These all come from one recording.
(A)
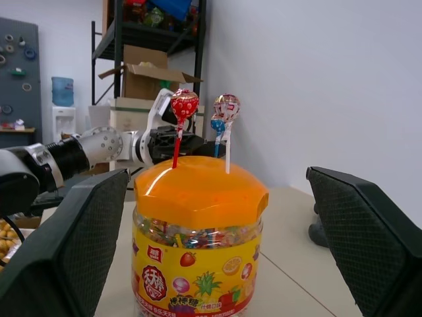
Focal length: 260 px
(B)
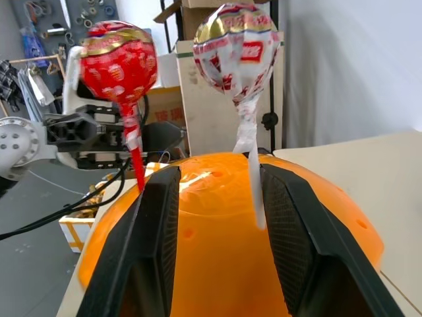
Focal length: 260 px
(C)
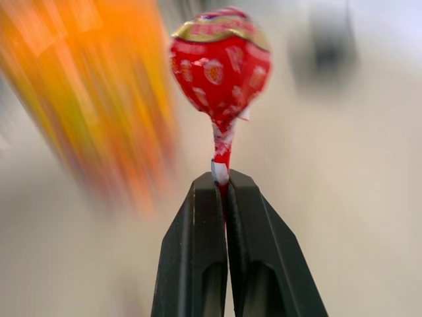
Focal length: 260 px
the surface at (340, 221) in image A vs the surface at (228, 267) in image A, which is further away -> surface at (228, 267) in image A
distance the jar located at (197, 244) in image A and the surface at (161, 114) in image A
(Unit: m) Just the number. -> 0.235
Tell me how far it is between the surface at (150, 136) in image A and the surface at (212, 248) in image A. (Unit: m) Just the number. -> 0.220
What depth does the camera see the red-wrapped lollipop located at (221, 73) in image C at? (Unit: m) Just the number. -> 0.074
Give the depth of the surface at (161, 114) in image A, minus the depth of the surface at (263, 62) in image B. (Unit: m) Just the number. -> 0.308
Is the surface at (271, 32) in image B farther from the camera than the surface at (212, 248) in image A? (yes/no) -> No.
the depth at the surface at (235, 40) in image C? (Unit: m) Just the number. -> 0.073
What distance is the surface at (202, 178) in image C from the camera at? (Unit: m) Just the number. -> 0.088
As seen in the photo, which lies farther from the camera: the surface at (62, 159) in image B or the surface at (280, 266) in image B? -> surface at (62, 159) in image B
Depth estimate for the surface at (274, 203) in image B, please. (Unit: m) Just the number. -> 0.082
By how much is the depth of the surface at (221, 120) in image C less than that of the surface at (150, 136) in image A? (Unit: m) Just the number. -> 0.326
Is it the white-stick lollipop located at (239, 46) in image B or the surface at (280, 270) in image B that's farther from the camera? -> white-stick lollipop located at (239, 46) in image B
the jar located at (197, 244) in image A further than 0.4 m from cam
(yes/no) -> No.
